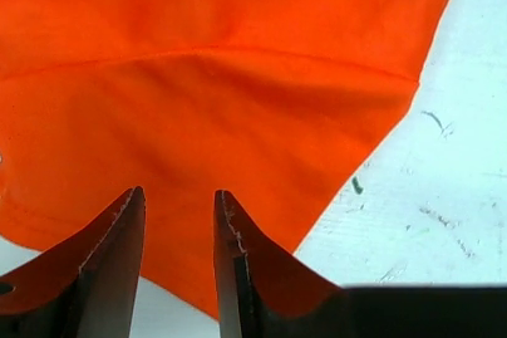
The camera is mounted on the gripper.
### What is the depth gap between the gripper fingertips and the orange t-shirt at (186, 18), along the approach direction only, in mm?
Approximately 92 mm.

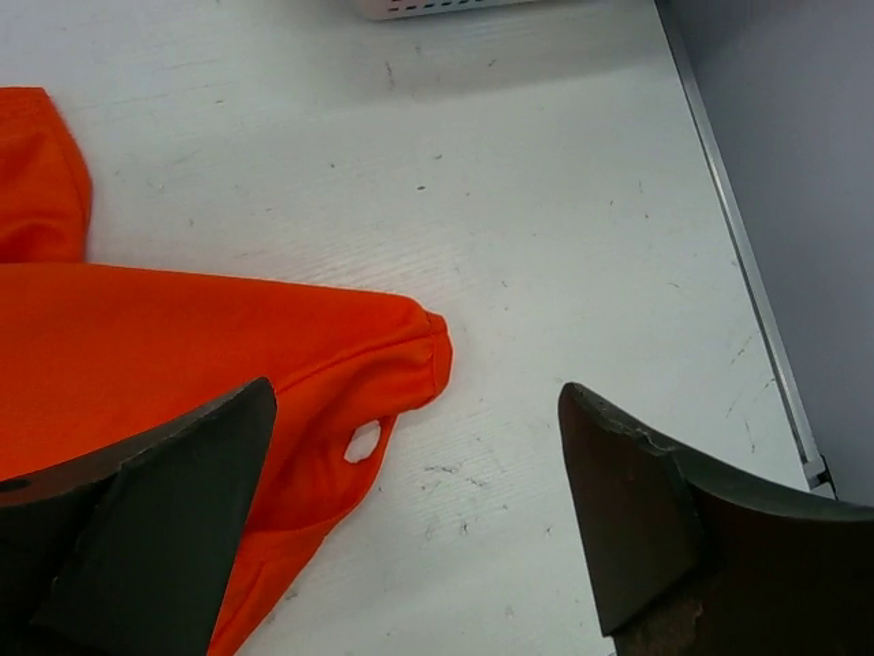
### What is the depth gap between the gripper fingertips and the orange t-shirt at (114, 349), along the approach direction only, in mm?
Approximately 69 mm.

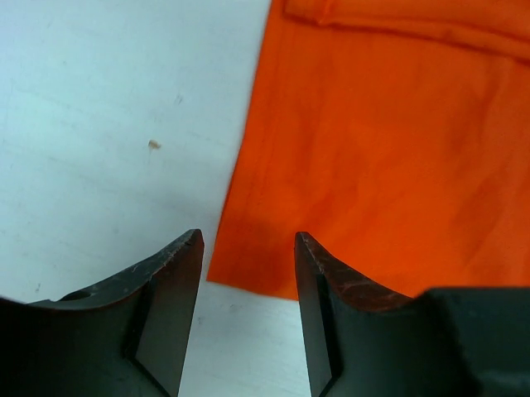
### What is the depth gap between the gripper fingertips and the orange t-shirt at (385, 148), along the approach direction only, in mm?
Approximately 60 mm.

